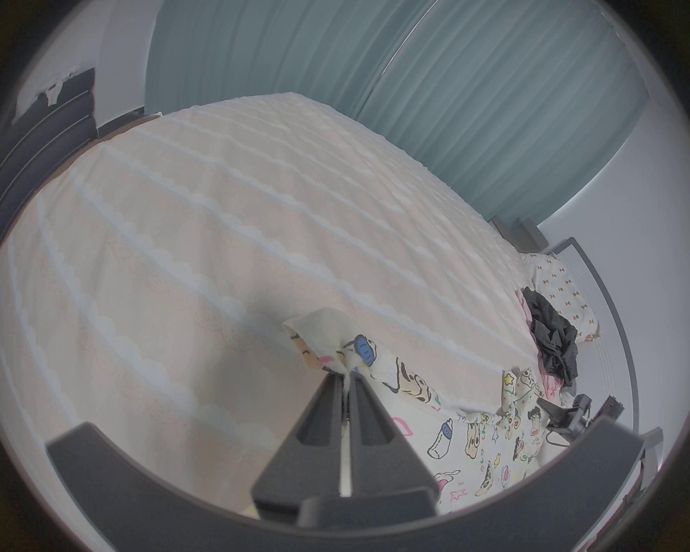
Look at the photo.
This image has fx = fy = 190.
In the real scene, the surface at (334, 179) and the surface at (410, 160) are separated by 62 centimetres, point to point.
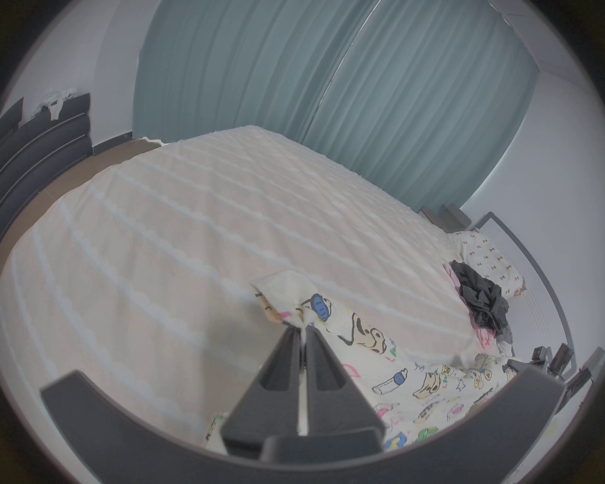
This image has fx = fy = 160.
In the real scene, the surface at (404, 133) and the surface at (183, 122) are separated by 180 centimetres, point to point.
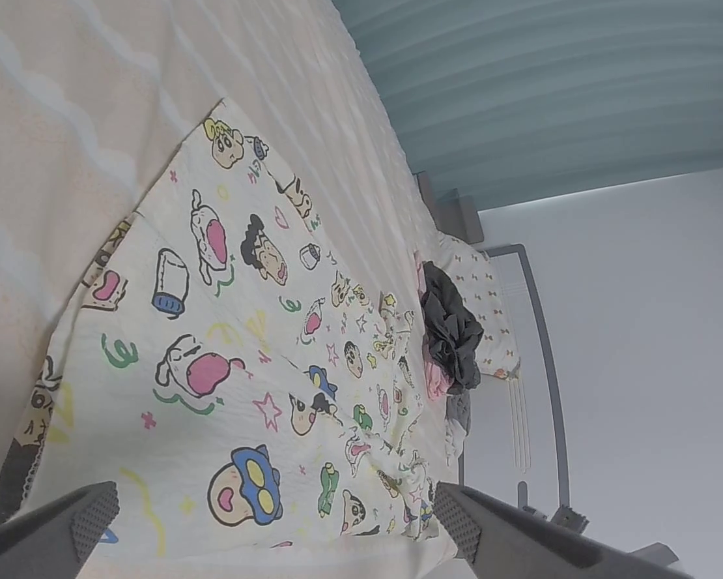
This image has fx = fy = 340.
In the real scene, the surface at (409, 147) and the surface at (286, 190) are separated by 155 centimetres, point to point.
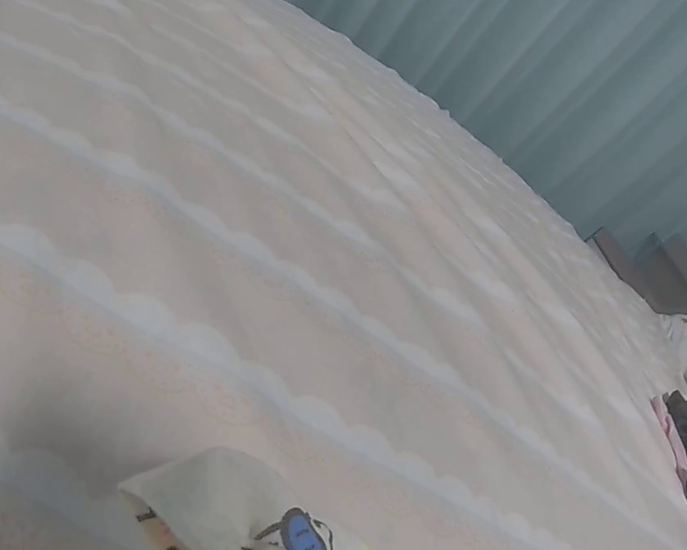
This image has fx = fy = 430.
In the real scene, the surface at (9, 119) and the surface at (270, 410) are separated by 20 centimetres, point to point.
